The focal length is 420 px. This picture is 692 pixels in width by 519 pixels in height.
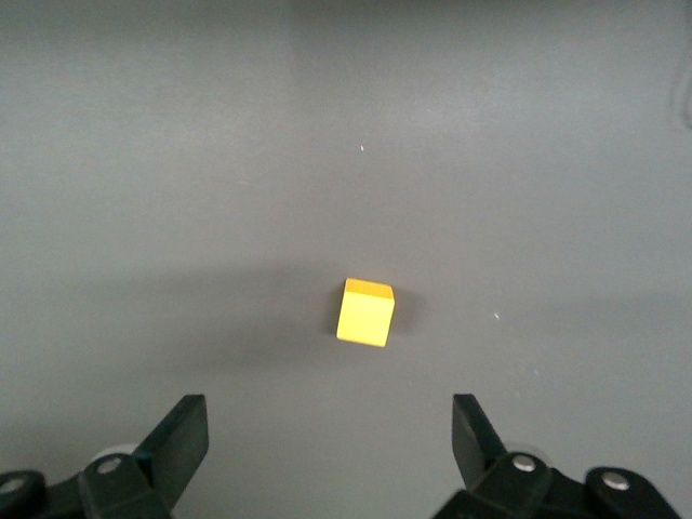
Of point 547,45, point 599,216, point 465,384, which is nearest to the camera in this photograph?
point 547,45

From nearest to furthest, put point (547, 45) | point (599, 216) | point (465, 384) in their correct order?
point (547, 45), point (599, 216), point (465, 384)

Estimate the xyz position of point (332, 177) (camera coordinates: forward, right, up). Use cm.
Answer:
(43.3, -1.7, 8.6)

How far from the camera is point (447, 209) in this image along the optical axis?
438 mm

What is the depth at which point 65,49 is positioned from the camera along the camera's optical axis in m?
0.41

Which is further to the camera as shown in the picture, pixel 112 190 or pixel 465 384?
pixel 465 384

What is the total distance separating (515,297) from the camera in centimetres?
45.9

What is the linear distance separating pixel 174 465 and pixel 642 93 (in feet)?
1.63

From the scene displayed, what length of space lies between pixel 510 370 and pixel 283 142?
1.171 ft

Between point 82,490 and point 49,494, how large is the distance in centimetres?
1.3

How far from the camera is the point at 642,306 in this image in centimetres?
45.7

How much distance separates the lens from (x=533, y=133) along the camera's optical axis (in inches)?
16.45

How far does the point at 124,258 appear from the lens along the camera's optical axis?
458 mm

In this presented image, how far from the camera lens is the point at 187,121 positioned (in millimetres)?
423

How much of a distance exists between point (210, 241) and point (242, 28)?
0.21m

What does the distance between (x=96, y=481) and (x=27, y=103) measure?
471 millimetres

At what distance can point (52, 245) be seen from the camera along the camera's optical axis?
45.7cm

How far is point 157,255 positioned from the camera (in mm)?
457

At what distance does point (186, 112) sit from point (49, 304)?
0.27 meters

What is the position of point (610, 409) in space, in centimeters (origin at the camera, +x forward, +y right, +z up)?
(48.7, 30.8, -17.4)

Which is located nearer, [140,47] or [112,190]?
[140,47]

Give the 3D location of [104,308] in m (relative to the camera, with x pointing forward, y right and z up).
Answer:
(0.473, -0.278, -0.054)

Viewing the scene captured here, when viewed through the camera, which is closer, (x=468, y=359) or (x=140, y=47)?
(x=140, y=47)
